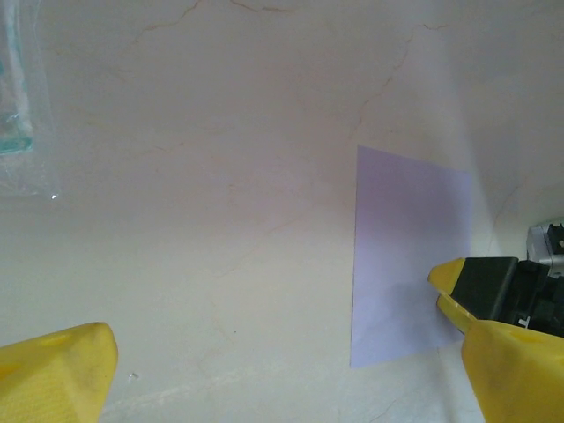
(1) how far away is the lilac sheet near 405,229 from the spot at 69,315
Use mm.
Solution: 290
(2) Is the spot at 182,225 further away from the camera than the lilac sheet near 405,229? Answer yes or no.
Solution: no
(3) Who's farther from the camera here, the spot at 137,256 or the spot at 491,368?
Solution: spot at 137,256
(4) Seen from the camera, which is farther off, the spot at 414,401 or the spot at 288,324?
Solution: spot at 414,401
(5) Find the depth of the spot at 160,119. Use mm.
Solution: 213
